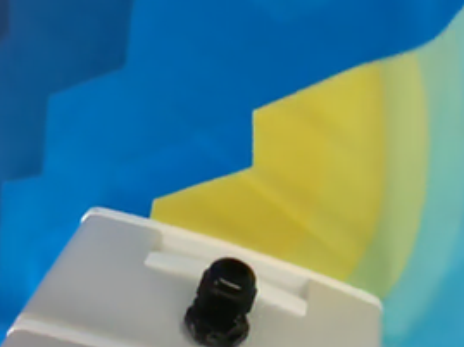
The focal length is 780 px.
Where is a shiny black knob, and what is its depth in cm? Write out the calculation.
Position in the image: (223, 299)
Opposite edges: (195, 294), (249, 312)
Size in the image = √((249 − 195)² + (312 − 294)²) = 57 px
True size ≈ 2.6 cm
Depth = focal length × true size ÷ size in the image = 780 × 2.6 ÷ 57 = 35.6 cm
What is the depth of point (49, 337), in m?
0.352
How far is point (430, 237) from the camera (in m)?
0.399
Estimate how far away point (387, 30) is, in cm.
35.2
